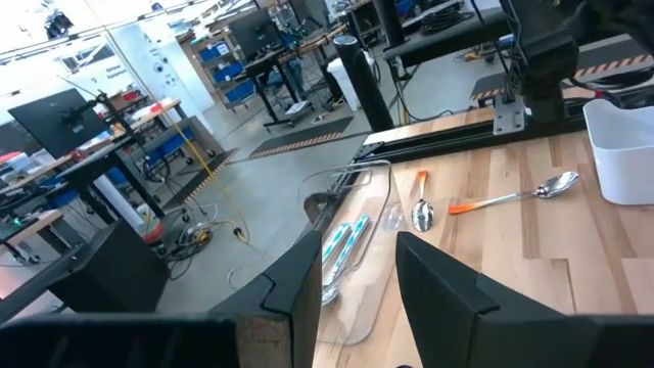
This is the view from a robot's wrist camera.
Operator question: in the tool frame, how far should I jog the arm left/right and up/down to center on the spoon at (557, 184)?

right 29.5 cm / down 9.2 cm

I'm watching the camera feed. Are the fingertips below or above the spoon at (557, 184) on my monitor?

below

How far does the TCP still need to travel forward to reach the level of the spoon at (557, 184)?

32.0 cm

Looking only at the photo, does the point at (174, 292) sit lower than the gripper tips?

yes

